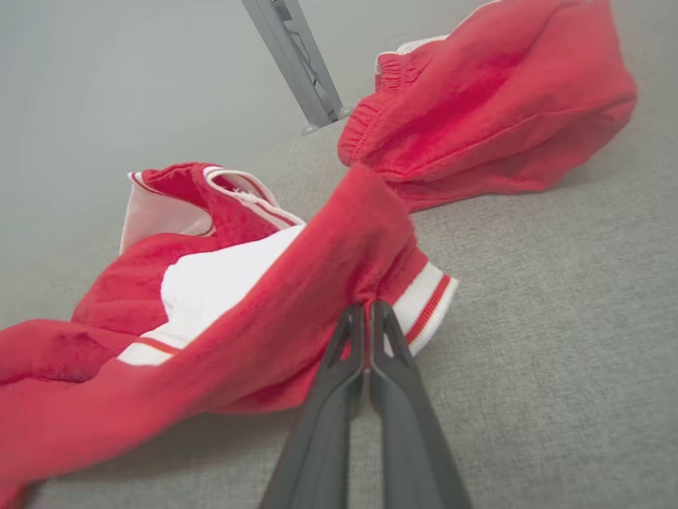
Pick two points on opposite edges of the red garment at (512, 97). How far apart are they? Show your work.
True size ≈ 13.2 cm
Opposite edges: (338, 154), (622, 61)
Size in the image = √((622 − 338)² + (154 − 61)²) = 299 px
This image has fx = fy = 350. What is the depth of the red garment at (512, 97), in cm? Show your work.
Depth = focal length × true size / size in the image = 350 × 13.2 / 299 = 15.5 cm
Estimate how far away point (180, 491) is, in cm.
14.9
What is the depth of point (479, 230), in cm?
17.4
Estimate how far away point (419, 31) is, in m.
0.513
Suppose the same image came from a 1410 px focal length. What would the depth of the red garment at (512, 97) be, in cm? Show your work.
Depth = focal length × true size / size in the image = 1410 × 13.2 / 299 = 62.2 cm
